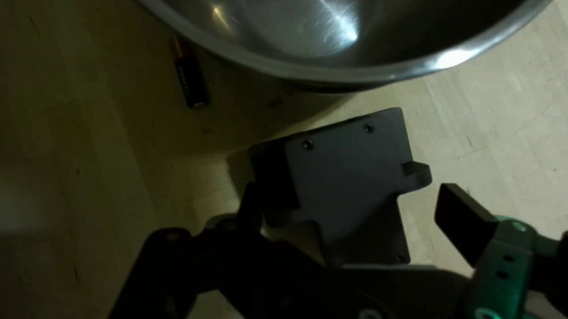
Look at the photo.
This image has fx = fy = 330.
### The black bracket at pixel column 350, row 168 and the steel bowl at pixel column 306, row 40: which is further from the camera?
steel bowl

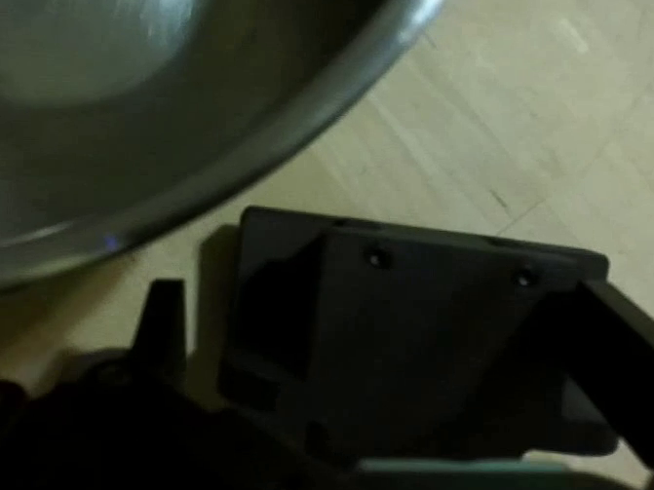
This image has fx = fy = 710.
### The steel bowl at pixel column 77, row 170 and the black block at pixel column 420, row 308: which is further from the camera?
steel bowl

